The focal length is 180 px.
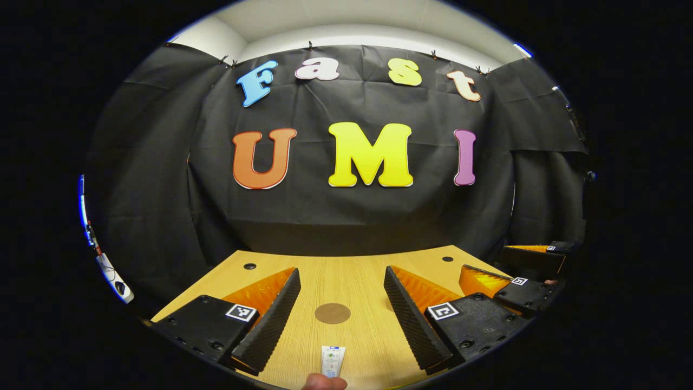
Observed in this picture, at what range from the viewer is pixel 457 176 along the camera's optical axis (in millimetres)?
668

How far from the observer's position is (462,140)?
0.651m

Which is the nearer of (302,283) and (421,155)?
(302,283)

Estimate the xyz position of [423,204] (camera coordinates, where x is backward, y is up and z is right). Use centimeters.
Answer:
(-67.2, -3.5, 32.3)

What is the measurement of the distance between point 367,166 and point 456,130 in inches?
20.04

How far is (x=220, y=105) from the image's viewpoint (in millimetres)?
577

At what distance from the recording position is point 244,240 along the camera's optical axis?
2.097ft

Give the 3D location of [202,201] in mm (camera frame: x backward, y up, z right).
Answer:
(-574, -21, -653)

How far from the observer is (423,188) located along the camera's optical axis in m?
0.670

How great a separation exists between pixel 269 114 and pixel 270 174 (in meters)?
0.341

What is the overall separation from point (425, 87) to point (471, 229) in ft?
2.898

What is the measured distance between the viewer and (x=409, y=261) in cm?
59.0

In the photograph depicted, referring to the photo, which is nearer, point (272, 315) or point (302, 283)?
point (272, 315)

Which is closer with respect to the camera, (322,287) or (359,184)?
(322,287)

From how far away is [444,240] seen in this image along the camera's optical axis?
69.8cm

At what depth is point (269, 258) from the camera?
593 millimetres

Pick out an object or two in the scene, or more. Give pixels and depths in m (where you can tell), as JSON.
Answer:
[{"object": "wooden desktop", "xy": [346, 271], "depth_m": 0.543}, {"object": "white toothpaste tube", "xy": [332, 359]}, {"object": "round brown coaster", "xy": [332, 313], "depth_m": 0.330}]

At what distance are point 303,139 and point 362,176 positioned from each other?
1.010 feet
